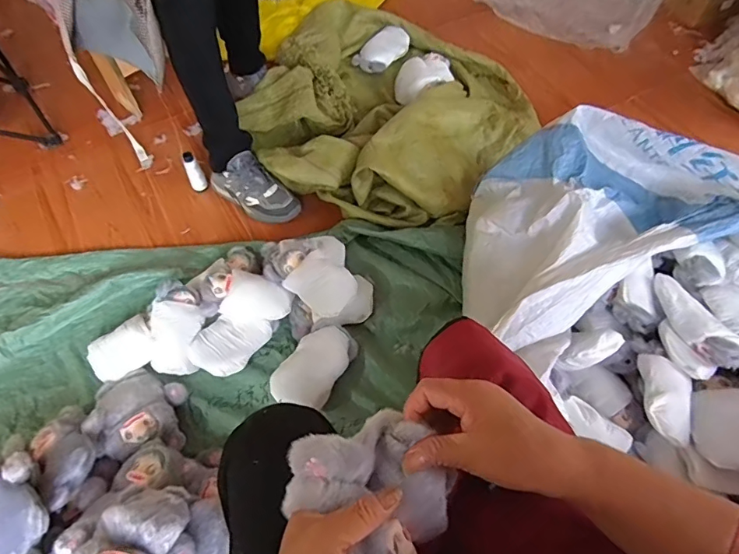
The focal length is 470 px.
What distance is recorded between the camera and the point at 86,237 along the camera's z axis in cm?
111.2

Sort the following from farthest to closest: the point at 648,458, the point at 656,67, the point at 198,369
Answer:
1. the point at 656,67
2. the point at 198,369
3. the point at 648,458

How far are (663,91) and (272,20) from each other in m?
1.154

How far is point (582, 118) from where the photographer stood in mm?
908

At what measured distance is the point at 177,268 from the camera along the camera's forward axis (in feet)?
3.388

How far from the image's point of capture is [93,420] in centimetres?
81.9

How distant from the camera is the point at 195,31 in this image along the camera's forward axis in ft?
3.007

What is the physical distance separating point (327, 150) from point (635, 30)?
1150 millimetres

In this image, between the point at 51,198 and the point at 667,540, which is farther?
the point at 51,198

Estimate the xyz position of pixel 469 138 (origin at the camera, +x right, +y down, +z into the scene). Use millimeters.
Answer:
(249, -343, 1163)

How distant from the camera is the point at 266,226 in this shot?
114.7 centimetres

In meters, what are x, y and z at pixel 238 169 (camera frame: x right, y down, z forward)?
(-0.304, -0.250, 1.088)

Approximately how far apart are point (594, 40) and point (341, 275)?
1.157 meters

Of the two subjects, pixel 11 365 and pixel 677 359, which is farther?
pixel 11 365

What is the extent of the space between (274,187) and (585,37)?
1101 millimetres

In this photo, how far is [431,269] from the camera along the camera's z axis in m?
1.038

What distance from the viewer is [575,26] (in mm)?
1490

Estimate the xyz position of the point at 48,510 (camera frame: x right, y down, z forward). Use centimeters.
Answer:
(-48.2, 35.1, 70.5)

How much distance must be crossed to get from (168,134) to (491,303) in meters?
0.971

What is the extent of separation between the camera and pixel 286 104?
1.202m

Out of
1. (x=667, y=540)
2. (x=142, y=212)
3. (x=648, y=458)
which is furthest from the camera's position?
(x=142, y=212)

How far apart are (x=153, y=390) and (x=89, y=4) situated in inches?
31.29

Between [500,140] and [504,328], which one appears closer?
[504,328]
